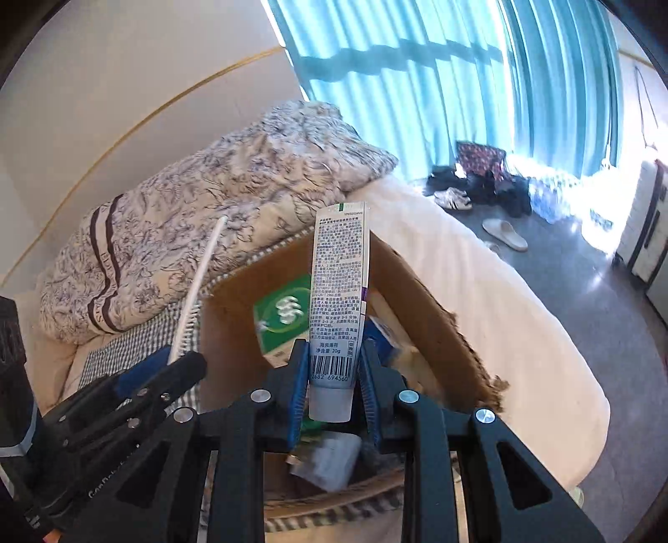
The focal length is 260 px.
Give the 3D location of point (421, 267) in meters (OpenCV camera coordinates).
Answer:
(0.143, -0.021, 0.403)

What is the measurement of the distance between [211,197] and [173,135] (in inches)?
27.43

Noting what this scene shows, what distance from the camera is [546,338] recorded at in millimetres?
250

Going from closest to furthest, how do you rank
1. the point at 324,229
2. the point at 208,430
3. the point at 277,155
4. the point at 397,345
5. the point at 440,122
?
the point at 208,430
the point at 324,229
the point at 397,345
the point at 277,155
the point at 440,122

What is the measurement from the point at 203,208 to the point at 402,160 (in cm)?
126.2

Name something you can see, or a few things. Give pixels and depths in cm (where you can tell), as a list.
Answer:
- toothpaste tube (338, 300): 12.3 cm
- green packet (284, 313): 25.3 cm
- open cardboard box (422, 300): 20.3 cm
- flowered quilt (214, 214)

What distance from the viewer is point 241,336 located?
347 millimetres

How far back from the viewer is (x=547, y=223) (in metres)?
1.09

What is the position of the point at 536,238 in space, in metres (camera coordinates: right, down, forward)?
(1.098, -0.227, 1.064)

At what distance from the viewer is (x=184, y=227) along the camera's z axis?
0.67 m

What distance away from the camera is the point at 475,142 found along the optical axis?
148.9cm

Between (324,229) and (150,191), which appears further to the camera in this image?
(150,191)

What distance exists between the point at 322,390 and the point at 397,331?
0.23m

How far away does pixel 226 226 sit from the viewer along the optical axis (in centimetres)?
59.5

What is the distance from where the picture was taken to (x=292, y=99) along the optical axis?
3.366ft

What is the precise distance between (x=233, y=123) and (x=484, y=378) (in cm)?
134.7

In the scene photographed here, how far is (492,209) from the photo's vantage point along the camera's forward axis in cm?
130.7

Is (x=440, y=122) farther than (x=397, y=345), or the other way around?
(x=440, y=122)
